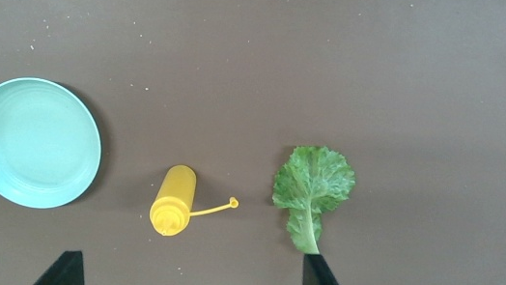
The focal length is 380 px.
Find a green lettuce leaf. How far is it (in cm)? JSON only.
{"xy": [313, 185], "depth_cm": 55.7}
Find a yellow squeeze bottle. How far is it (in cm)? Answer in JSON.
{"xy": [173, 201], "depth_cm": 43.5}
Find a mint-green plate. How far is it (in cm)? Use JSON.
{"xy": [35, 142], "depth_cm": 57.0}
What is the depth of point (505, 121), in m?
0.544
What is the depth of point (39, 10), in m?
0.538
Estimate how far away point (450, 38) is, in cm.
52.5
